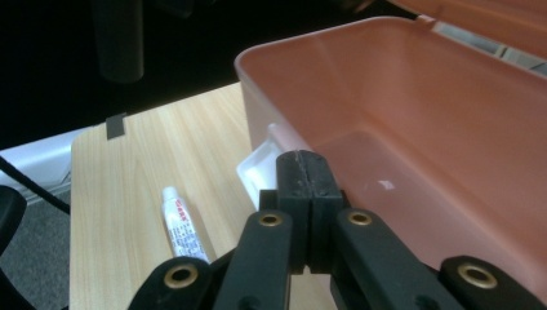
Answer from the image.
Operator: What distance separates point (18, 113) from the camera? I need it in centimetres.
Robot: 106.0 centimeters.
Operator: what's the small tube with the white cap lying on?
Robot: the wooden tabletop
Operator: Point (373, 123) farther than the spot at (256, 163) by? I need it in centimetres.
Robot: 15.4 centimeters.
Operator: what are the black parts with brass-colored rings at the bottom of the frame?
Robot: the gripper's fingers
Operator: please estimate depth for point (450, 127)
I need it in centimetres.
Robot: 23.5 centimeters.
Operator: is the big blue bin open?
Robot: It's open, but the big bin is a pinkish-orange color, not blue.
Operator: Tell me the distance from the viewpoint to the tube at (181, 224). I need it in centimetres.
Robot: 23.4 centimeters.
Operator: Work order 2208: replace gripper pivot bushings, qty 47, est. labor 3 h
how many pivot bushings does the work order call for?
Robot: The work order calls for 47 pivot bushings.
